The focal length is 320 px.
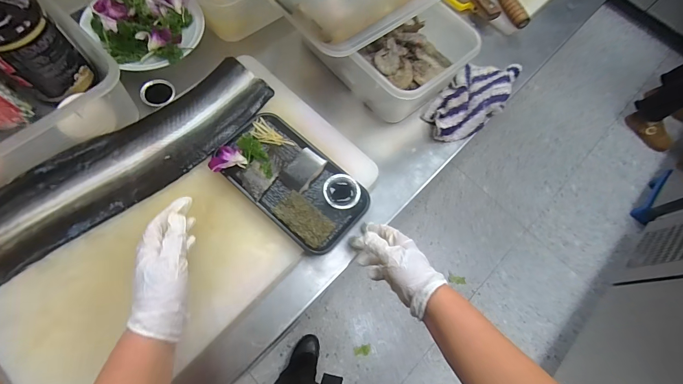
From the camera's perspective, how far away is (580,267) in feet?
4.630

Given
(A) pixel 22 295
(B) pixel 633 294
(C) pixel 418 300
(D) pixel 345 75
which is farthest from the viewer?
(B) pixel 633 294

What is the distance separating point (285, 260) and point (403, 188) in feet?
0.759

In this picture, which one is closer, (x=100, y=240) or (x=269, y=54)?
(x=100, y=240)

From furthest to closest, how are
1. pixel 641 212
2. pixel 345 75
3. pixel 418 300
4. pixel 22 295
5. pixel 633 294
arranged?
pixel 641 212
pixel 633 294
pixel 345 75
pixel 22 295
pixel 418 300

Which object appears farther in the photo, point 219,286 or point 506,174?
point 506,174

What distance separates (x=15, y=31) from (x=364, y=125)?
51.9 cm

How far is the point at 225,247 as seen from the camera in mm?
478

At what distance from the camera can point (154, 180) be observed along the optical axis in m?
0.490

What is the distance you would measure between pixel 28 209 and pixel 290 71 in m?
0.471

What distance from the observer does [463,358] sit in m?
0.346

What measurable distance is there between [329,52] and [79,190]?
42.5 cm

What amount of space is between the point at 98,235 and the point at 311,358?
894 millimetres

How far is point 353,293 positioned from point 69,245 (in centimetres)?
96.4

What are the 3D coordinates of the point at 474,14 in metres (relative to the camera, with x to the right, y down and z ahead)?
(0.302, -0.404, 0.736)

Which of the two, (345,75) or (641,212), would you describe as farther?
(641,212)

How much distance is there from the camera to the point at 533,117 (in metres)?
1.699

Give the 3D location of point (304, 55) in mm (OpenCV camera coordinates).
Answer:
(-75, -275, 654)

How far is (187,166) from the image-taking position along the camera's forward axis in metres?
0.502

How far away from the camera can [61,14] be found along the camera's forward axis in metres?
0.480

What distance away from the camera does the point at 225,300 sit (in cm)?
45.1

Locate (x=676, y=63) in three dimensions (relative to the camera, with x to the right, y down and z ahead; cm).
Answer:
(203.7, -78.1, 196.8)

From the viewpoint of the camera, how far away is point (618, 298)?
1166 mm
